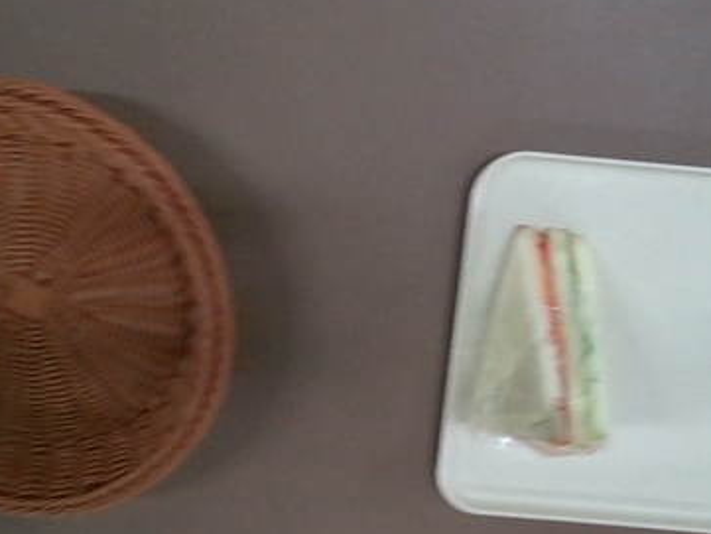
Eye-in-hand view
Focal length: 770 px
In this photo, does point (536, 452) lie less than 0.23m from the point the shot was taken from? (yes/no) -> no
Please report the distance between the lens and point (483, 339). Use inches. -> 21.0
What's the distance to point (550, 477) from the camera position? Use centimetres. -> 55.3
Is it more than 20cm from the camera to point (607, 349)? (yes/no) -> yes
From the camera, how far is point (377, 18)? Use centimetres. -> 48.8
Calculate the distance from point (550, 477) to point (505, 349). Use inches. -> 4.3
